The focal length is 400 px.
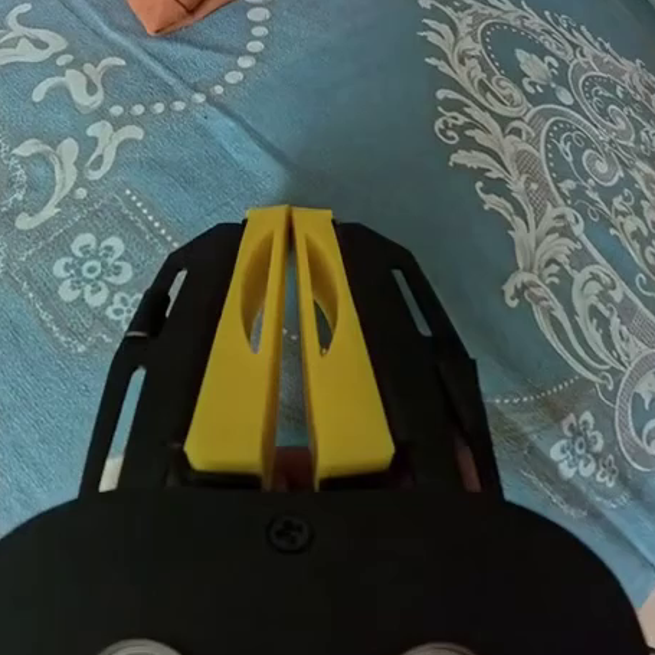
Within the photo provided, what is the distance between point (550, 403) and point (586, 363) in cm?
3.8

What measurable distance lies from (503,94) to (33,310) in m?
0.323

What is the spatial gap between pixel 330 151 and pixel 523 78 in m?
0.185

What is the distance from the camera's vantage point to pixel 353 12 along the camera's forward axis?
228 mm

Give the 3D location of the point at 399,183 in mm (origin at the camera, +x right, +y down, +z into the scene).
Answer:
(41, -78, 211)

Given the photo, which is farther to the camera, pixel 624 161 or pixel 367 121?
pixel 624 161

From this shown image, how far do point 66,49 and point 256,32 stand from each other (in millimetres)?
128

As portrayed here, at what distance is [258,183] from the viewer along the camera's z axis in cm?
19.3

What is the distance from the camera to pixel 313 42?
0.216m

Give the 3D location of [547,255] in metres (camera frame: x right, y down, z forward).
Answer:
(0.135, -0.038, 0.225)

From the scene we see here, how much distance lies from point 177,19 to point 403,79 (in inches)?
5.97

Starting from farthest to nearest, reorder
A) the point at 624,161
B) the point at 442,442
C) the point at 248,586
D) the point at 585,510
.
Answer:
the point at 624,161 > the point at 585,510 > the point at 442,442 > the point at 248,586

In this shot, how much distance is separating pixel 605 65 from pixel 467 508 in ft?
1.445

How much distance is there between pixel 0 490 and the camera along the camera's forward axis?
14.5cm

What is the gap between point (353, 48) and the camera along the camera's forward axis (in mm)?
222

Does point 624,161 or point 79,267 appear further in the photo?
point 624,161

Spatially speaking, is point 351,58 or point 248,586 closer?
point 248,586

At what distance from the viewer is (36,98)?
172 mm

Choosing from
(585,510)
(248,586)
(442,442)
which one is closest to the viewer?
(248,586)

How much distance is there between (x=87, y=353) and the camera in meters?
0.164

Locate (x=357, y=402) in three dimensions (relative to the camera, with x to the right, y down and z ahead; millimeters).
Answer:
(6, 14, 77)

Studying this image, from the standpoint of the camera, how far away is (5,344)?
0.508ft

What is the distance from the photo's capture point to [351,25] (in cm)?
22.5
